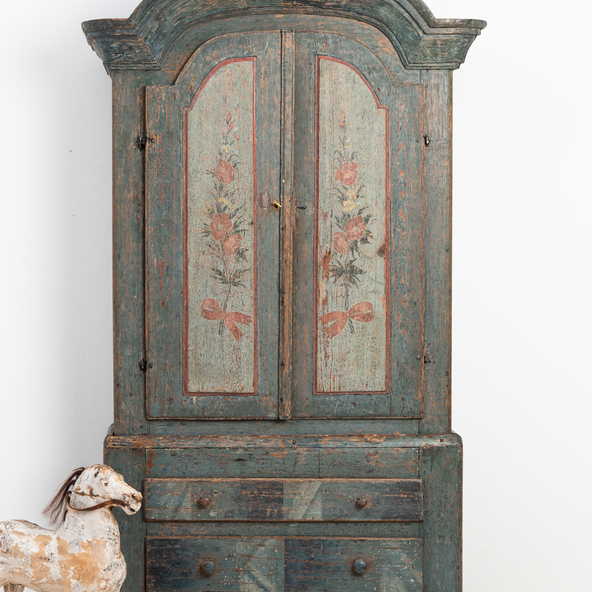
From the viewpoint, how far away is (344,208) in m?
2.41

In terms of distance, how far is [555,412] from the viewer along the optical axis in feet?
9.27

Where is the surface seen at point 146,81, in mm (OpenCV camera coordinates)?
(-468, -671, 2407)

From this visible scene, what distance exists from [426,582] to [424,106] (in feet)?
4.92

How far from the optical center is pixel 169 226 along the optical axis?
240 centimetres

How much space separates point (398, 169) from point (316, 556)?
4.07 feet

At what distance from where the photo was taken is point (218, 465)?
2412mm

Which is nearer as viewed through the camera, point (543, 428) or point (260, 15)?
point (260, 15)

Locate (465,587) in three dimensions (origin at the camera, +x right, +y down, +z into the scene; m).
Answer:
(0.62, 1.06, 2.80)

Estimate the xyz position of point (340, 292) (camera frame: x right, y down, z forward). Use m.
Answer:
(0.14, -0.01, 2.42)

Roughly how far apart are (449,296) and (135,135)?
1.11 m

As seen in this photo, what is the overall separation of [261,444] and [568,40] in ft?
5.90

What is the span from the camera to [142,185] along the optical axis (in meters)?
2.40

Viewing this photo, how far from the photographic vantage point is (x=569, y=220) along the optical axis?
2807 millimetres

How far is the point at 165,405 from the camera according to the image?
7.92ft

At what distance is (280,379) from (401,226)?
61 cm

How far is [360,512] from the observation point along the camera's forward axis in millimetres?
2412

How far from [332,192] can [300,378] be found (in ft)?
1.95

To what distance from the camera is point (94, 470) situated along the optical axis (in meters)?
2.30
